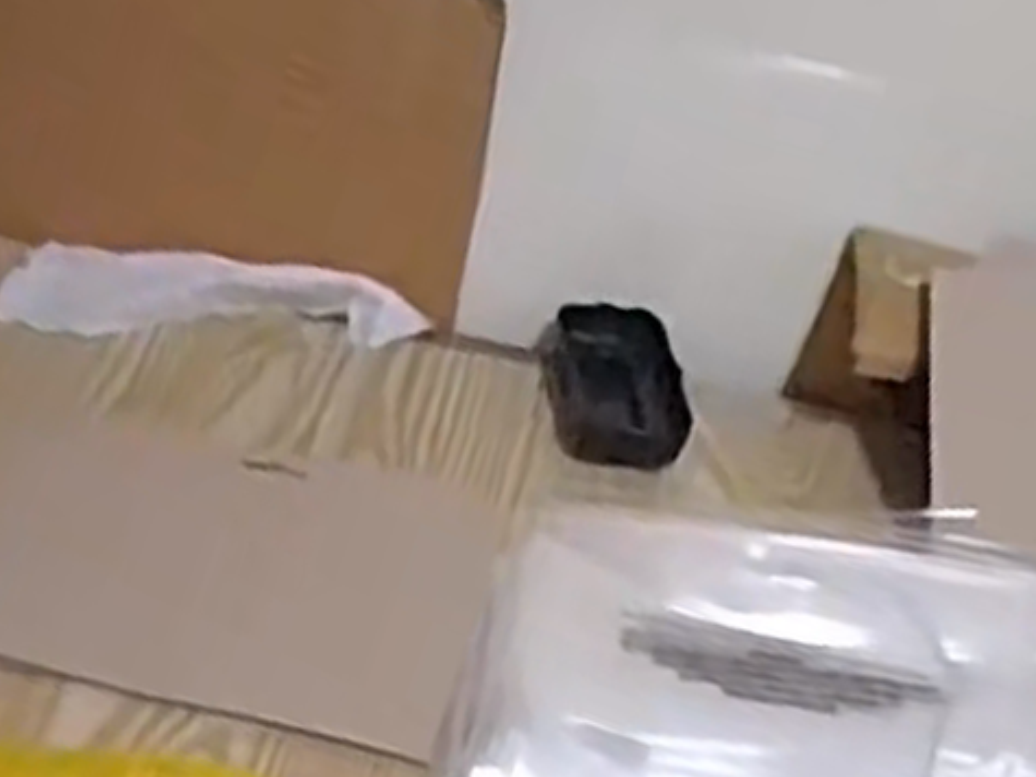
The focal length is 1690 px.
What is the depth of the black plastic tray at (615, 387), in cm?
77.0
